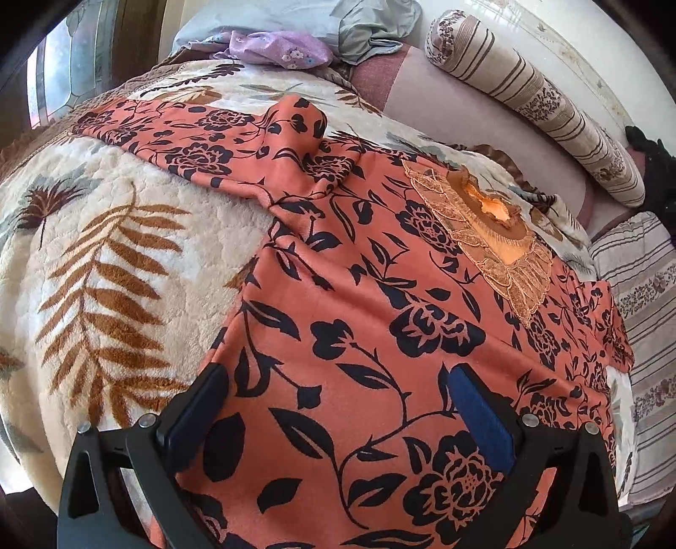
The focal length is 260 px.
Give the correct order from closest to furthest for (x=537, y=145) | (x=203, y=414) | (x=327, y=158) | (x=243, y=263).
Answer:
1. (x=203, y=414)
2. (x=243, y=263)
3. (x=327, y=158)
4. (x=537, y=145)

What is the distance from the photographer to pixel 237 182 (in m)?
0.159

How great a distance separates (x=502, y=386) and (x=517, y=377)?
1.6 cm

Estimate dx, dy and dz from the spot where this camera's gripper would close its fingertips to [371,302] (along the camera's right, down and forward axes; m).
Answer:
(0.019, -0.028, 0.013)

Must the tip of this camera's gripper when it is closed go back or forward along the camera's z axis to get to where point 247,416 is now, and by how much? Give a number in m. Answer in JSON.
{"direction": "back", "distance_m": 0.029}

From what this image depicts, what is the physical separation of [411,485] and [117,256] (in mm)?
212

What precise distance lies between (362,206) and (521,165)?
1.739 ft

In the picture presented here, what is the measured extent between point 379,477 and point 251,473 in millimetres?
60

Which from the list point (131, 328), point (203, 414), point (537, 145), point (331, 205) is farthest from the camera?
point (537, 145)

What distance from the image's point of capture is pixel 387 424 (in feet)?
0.383

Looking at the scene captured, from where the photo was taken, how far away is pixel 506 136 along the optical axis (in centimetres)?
42.6

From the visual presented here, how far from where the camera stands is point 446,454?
114 millimetres

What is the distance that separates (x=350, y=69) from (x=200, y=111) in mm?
399

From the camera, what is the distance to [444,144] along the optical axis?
484 mm

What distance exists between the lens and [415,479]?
10.3 cm

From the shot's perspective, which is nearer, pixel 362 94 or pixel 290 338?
pixel 290 338

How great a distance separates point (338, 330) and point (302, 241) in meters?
0.063

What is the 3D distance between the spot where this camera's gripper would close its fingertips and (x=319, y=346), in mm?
11

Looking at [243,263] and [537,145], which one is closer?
[243,263]

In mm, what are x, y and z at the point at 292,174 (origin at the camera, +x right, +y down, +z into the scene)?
(-35, -89, 184)

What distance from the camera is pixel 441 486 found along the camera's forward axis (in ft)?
0.335

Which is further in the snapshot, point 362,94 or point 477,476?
point 362,94

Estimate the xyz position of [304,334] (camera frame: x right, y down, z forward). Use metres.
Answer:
(-0.017, 0.023, 0.134)

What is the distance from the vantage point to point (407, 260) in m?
0.200

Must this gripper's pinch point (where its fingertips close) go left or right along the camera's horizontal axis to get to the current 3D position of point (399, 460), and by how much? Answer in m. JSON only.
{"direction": "right", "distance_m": 0.031}

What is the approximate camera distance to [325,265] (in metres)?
0.144

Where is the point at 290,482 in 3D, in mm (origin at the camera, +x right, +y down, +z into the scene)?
(-21, 84, 90)
